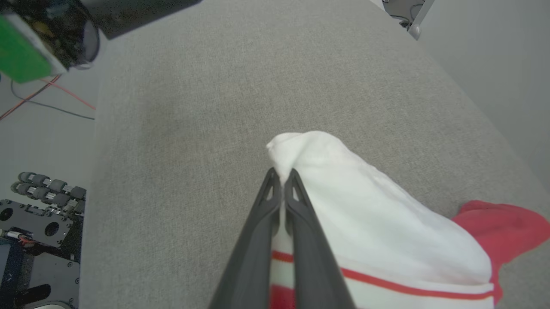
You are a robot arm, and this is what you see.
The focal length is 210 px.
From the lens, the spot at pixel (134, 161) is about twenty centimetres away.
The white sleeve seen at (365, 214) lies at roughly fourteen centimetres from the camera.
As far as I can tell, the spot at pixel (422, 180) is nineteen centimetres from the camera.
Looking through the camera, the spot at pixel (313, 92) is about twenty-four centimetres away.
The distance from the camera to the spot at pixel (362, 89) is twenty-five centimetres.
distance from the spot at pixel (176, 164) to the white sleeve seen at (365, 214) is roughly seventeen centimetres
Looking through the camera, the spot at pixel (371, 94) is about twenty-four centimetres away.
The spot at pixel (507, 115) appears at a camera distance of thirty-eight centimetres.
